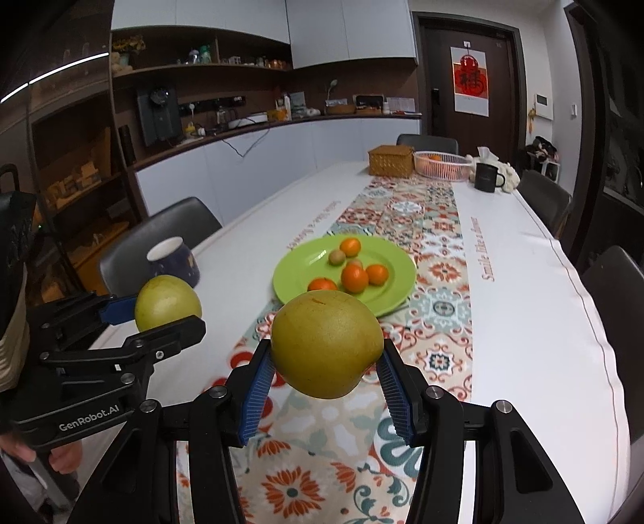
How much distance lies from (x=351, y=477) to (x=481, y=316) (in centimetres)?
26.3

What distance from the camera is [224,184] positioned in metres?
1.158

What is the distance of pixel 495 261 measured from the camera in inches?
15.27

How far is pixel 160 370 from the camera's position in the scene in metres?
0.267

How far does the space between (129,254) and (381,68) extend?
7.299ft

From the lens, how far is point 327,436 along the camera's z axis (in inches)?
7.84

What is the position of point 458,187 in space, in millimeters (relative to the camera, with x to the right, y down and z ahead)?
(464, -313, 736)

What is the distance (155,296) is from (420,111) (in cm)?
225.1

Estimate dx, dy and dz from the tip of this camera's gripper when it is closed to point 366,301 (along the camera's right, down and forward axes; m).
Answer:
(0.054, -0.004, 0.206)

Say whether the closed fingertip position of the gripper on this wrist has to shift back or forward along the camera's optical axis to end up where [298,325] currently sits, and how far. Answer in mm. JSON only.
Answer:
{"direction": "back", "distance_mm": 31}

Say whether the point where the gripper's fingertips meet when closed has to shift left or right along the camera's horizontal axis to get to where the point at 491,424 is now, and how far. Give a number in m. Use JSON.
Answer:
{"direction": "right", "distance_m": 0.054}

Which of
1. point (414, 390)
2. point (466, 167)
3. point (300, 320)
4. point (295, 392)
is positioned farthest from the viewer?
point (466, 167)

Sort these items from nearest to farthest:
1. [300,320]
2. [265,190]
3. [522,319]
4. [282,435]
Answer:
[300,320]
[282,435]
[522,319]
[265,190]

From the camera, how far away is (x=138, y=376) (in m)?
0.079

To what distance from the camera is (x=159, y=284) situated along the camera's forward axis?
125 mm

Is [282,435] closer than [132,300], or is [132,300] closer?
[132,300]

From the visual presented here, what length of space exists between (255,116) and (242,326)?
1365mm

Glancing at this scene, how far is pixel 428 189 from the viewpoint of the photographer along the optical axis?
71.8 cm

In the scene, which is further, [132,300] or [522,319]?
[522,319]

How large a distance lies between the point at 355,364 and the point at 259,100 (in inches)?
91.21

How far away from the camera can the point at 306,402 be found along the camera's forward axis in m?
0.231

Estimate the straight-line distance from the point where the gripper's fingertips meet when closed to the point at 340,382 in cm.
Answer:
3.3

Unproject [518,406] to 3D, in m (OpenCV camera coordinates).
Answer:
(0.209, 0.139, 0.181)

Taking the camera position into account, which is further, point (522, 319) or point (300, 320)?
point (522, 319)

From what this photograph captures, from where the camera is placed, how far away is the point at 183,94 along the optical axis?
41.82 inches

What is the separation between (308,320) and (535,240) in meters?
0.627

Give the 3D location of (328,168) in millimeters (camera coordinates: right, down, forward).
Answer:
(14, -492, 1049)
